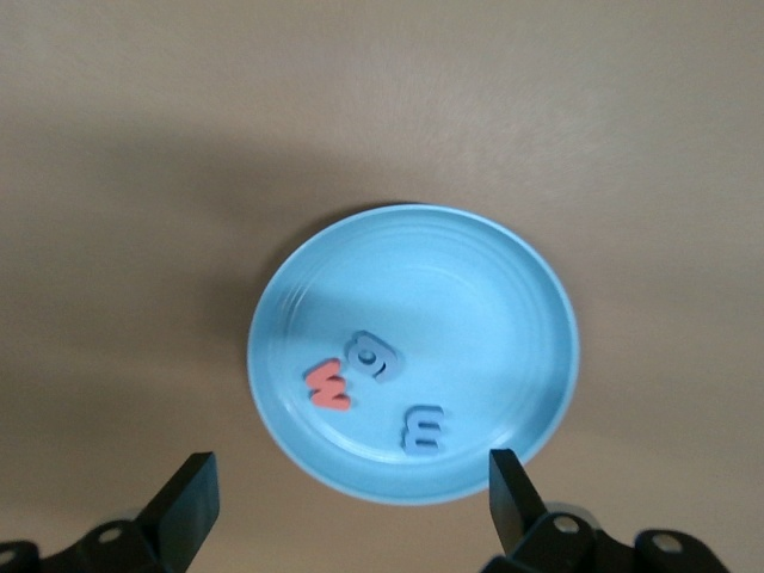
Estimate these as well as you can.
How far in front of the end effector tip, along its axis, is the red letter in cm? Roughly is fine. Number only. 13
Relative to where the hand is now, is the red letter left or right? left
